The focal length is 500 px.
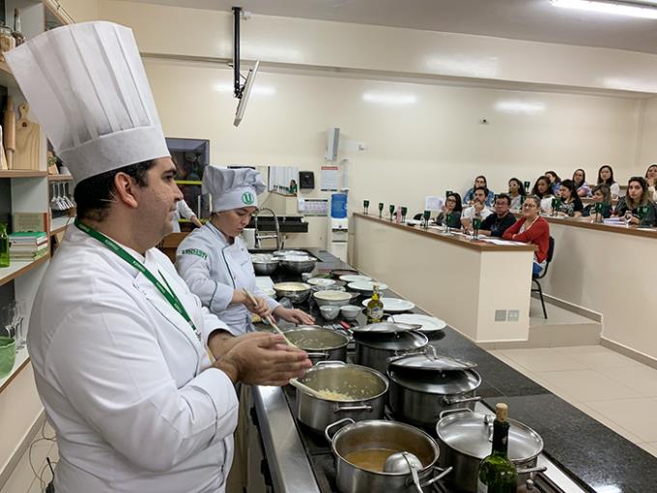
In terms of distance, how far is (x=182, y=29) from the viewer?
5.40m

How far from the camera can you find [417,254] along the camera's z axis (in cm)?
553

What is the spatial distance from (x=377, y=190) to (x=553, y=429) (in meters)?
6.81

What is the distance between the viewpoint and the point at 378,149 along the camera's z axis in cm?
791

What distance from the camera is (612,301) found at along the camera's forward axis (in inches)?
187

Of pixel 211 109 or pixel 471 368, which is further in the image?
pixel 211 109

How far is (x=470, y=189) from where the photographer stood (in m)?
8.28

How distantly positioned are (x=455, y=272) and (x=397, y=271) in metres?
1.44

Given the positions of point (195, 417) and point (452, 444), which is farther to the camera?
point (452, 444)

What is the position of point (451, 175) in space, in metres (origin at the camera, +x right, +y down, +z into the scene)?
(2.04, -1.18, 8.22)

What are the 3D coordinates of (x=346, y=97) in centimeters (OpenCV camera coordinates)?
(28, -232, 771)

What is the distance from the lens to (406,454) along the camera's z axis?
3.29 feet

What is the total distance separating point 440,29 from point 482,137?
275cm

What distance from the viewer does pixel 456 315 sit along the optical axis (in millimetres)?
4711

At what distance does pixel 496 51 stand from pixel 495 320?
11.7ft

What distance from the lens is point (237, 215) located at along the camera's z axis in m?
2.21

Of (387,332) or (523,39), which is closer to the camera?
(387,332)

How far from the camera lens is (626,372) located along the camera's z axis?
4.20 meters

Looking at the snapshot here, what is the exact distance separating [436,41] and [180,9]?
9.76ft

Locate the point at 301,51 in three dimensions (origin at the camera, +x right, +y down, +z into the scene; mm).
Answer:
(-305, -2236, 5691)

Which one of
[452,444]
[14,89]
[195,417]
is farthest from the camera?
[14,89]

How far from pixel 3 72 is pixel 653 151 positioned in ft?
31.3

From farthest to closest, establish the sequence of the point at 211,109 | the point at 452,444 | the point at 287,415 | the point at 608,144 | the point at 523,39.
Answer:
the point at 608,144
the point at 211,109
the point at 523,39
the point at 287,415
the point at 452,444
